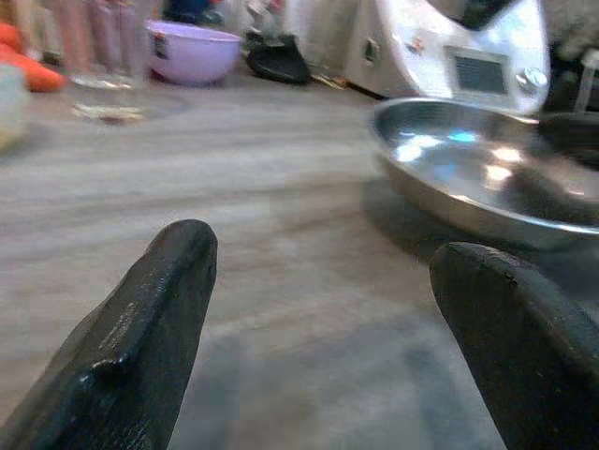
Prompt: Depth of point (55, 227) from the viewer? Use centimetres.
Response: 17.1 centimetres

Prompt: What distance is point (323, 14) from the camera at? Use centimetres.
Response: 63.1 centimetres

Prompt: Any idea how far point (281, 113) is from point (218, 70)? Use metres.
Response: 0.142 metres

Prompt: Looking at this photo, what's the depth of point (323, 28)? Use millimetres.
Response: 646 millimetres

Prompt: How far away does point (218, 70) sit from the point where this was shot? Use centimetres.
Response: 47.8 centimetres

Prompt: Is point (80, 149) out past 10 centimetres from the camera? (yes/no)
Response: Yes

